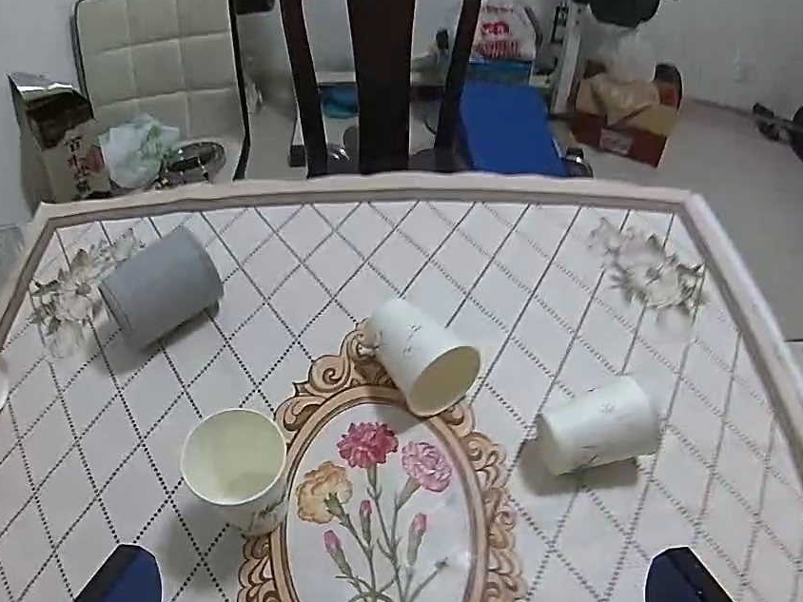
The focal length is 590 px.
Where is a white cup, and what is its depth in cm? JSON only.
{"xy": [234, 452], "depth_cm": 40.5}
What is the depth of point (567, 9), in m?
1.84
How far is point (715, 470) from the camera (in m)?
0.48
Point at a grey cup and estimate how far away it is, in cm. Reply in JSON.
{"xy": [170, 281], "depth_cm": 50.8}
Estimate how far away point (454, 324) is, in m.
0.57
